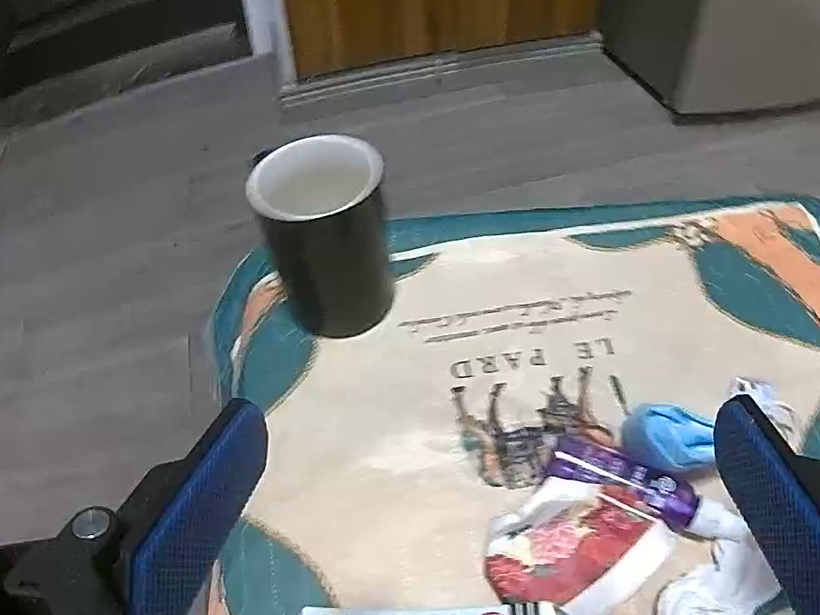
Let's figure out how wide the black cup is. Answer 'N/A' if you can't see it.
7.6 centimetres.
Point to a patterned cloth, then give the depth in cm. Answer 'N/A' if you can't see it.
(x=588, y=313), 39.6 centimetres
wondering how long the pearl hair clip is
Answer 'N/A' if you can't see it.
N/A
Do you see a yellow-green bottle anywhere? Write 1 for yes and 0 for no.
0
